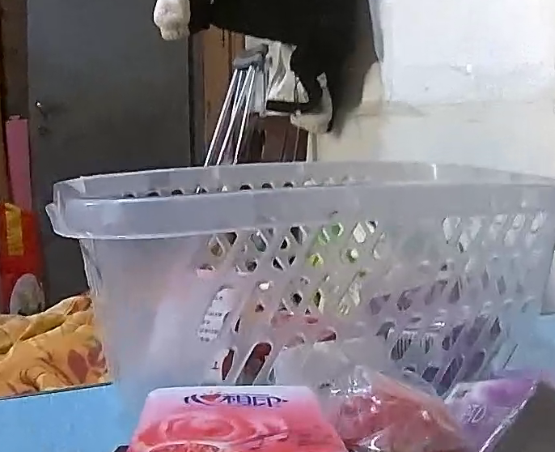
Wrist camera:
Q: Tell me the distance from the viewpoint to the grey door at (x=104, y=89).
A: It's 2.60 m away.
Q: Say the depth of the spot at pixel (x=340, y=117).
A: Roughly 1.58 m.
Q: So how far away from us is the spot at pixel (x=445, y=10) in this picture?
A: It's about 1.16 m away.
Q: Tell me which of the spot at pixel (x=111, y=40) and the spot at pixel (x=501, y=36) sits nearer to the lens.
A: The closer one is the spot at pixel (x=501, y=36).
